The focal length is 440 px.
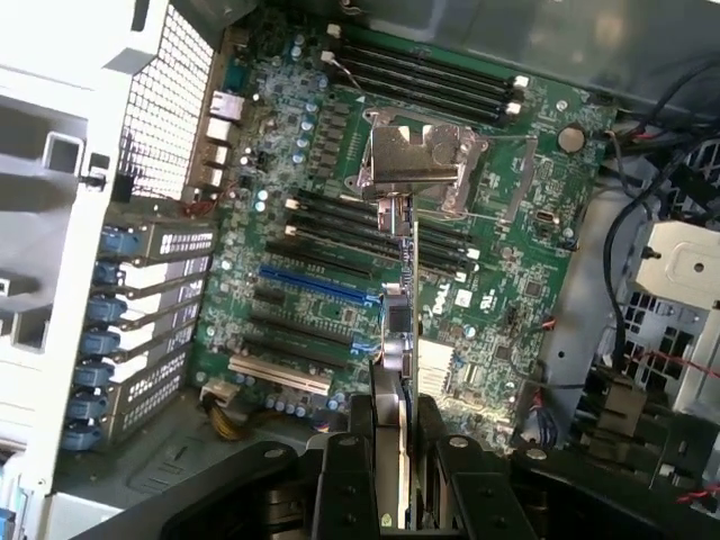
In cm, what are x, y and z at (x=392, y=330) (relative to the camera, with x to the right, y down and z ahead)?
(1.1, 1.8, 14.9)

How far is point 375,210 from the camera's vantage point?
35.6cm

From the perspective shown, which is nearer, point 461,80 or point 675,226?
point 675,226

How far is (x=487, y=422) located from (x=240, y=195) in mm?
281

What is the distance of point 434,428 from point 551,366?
0.30 meters

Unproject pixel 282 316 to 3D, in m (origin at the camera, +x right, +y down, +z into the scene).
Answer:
(-0.064, 0.035, 0.373)

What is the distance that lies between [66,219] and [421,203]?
30.9cm

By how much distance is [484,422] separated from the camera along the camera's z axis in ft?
1.23

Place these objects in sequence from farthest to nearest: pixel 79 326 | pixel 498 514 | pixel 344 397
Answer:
pixel 344 397, pixel 79 326, pixel 498 514

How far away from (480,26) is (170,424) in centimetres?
36.2

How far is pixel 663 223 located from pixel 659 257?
21mm

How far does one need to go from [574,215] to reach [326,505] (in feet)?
1.11

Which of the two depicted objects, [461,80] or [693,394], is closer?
[693,394]

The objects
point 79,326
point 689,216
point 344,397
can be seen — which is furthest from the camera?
point 344,397

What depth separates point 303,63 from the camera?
35.0 centimetres

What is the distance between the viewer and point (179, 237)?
11.67 inches

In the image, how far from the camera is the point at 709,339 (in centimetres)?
27.6

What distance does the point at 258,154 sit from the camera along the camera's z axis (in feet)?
1.17

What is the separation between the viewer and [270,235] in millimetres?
365

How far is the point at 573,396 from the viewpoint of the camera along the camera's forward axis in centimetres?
36.9

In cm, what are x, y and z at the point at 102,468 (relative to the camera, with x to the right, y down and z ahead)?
(-15.4, 11.7, 26.4)

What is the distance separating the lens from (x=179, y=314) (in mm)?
336

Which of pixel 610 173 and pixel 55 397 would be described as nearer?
pixel 55 397
